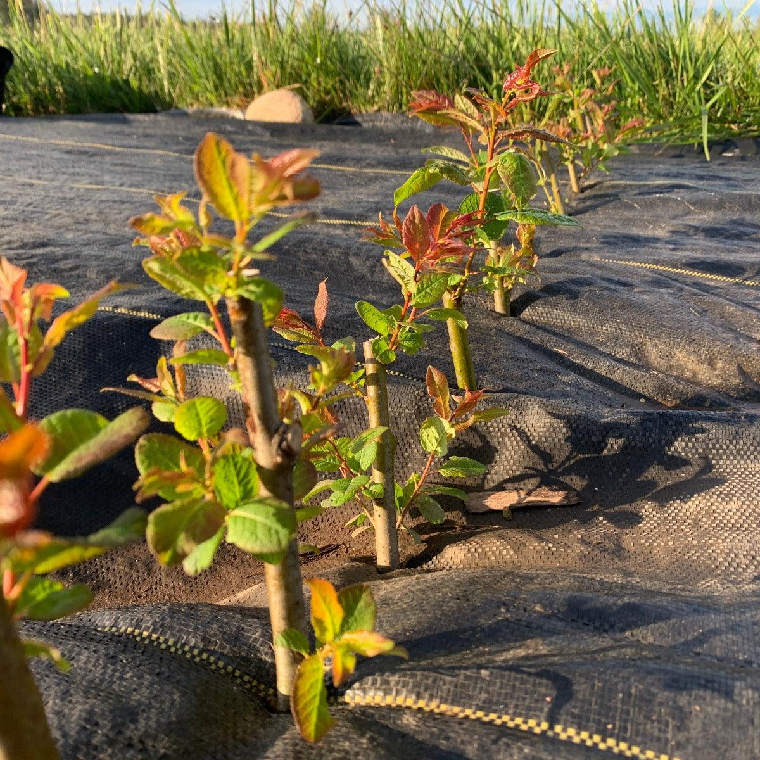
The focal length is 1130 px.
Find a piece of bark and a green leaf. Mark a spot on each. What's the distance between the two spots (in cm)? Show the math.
Piece of bark: at (520, 500), depth ≈ 65.6 cm
Green leaf: at (77, 546), depth ≈ 34.4 cm
Offset in the image plane ≈ 17.4 cm
Depth offset = 65.6 - 34.4 = 31.2 cm
Total distance = √(offset in the image plane² + depth offset²) = √(17.4² + 31.2²) = 35.7 cm
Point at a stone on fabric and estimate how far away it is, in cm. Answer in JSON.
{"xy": [280, 107], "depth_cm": 229.5}
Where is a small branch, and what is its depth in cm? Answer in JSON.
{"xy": [382, 461], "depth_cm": 58.2}
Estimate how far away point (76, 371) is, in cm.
72.0
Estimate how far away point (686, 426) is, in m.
0.666
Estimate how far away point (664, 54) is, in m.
2.067
